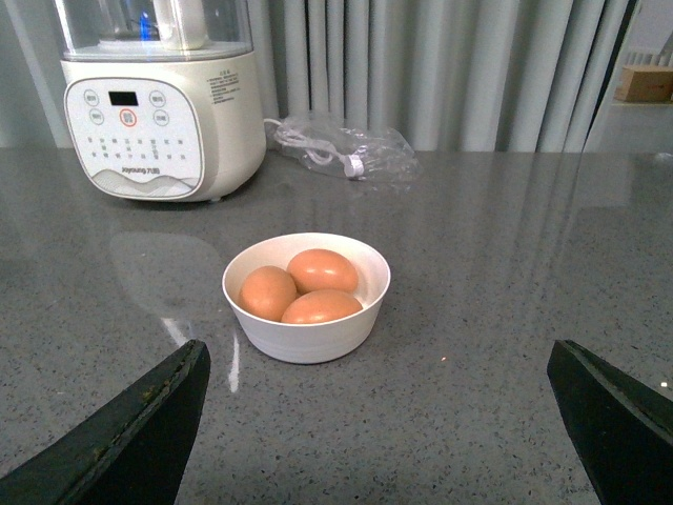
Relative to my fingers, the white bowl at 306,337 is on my left.
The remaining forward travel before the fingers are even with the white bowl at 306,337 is 12.4 centimeters.
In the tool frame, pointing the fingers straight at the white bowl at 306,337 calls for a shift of 2.7 centimeters to the left and 10.2 centimeters down.
